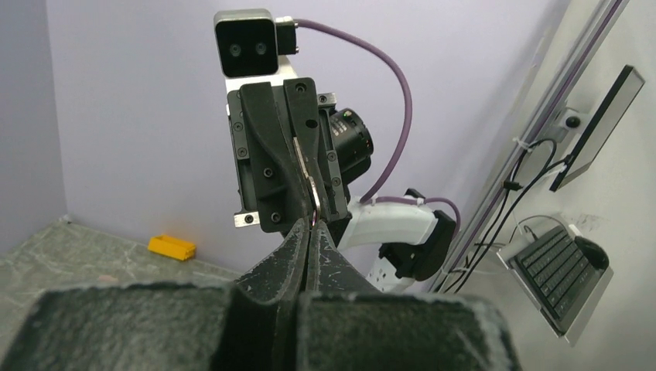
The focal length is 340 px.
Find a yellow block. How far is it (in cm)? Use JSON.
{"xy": [179, 249], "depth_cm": 85.8}
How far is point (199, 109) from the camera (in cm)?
74.5
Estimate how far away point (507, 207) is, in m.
0.742
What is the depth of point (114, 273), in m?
0.783
